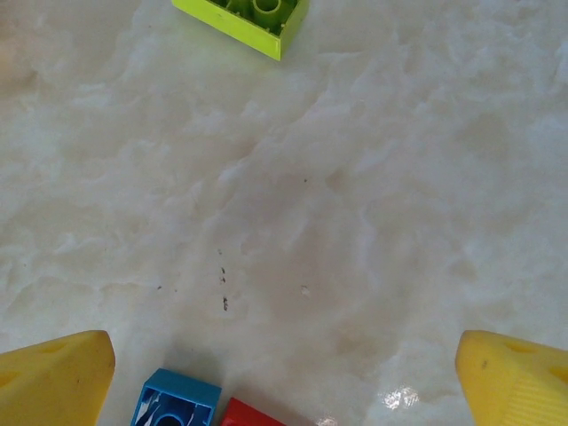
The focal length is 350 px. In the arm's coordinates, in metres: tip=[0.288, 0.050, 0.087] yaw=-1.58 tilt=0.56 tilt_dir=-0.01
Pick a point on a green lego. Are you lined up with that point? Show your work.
Green lego: pixel (264, 24)
Where the gripper would land: (285, 305)
Offset right in the image ≈ -0.008 m
Offset up in the image ≈ 0.135 m
Image right, in the arm's axes = (cos(yaw), sin(yaw)) = (cos(-1.58), sin(-1.58)) = (-0.009, -1.000)
Image up, in the arm's axes = (-sin(yaw), cos(yaw)) = (1.000, -0.009)
Move = offset right * image right + offset up * image up = -0.008 * (-0.009, -1.000) + 0.135 * (1.000, -0.009) = (0.135, 0.007) m
Goal = tip + move = (0.288, 0.050) + (0.135, 0.007) = (0.423, 0.057) m
Distance to move = sqrt(0.135^2 + 0.007^2) = 0.135 m
Lined up (within 0.02 m)? 0.135 >= 0.02, so no
